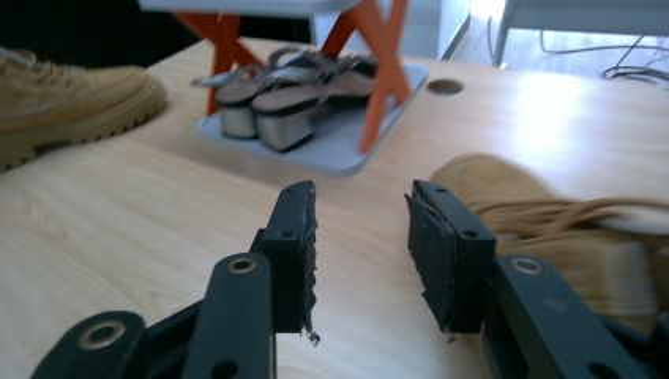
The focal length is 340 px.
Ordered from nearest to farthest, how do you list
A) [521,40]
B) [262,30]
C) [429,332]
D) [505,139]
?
1. [429,332]
2. [505,139]
3. [262,30]
4. [521,40]

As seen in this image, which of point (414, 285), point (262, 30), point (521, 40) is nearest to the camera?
point (414, 285)

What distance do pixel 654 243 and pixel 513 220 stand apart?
59 millimetres

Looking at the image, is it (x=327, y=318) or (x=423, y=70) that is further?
(x=423, y=70)

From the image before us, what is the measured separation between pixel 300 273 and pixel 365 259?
21.5 cm

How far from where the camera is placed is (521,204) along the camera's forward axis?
0.664 ft

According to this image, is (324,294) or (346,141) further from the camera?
(346,141)

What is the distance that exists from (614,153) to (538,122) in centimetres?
8.0

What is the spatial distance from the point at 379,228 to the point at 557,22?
165.3 cm

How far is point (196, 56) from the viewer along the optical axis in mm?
678

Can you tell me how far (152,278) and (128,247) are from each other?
0.177 ft

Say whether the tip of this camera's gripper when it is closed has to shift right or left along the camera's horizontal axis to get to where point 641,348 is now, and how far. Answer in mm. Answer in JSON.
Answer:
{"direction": "right", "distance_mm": 44}

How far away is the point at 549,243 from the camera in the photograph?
0.173 m

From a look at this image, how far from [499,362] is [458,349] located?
181mm

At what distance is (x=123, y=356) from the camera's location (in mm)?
49

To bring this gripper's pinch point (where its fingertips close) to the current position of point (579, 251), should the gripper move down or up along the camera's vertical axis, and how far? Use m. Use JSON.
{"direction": "down", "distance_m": 0.024}

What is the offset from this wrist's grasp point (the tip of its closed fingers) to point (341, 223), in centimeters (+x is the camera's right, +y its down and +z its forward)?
(-0.2, 2.5, 20.3)

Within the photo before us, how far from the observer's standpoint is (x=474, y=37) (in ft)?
6.861

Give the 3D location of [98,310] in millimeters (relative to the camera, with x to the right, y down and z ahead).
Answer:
(-190, 98, 275)

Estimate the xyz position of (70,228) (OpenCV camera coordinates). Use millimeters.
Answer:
(-272, 41, 351)

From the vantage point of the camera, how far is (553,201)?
0.194 metres

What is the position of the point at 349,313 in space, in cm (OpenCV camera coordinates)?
(1.2, 9.1, 25.1)

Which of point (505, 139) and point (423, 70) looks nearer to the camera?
point (505, 139)

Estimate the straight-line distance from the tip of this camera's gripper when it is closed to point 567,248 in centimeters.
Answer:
12.4

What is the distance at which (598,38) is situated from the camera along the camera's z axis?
1908mm

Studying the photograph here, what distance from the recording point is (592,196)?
12.02 inches

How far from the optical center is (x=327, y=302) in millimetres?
259
